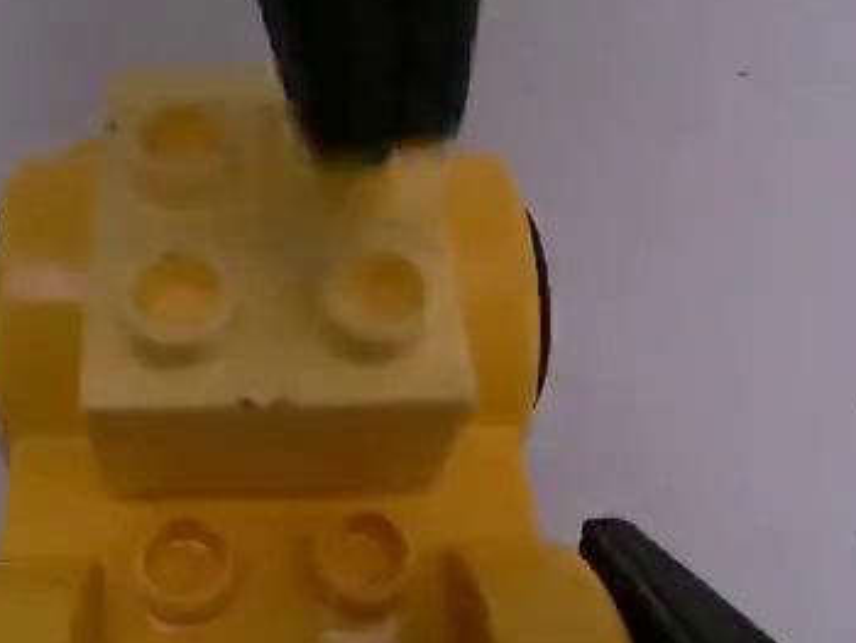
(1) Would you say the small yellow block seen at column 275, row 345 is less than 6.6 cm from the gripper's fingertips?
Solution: Yes.
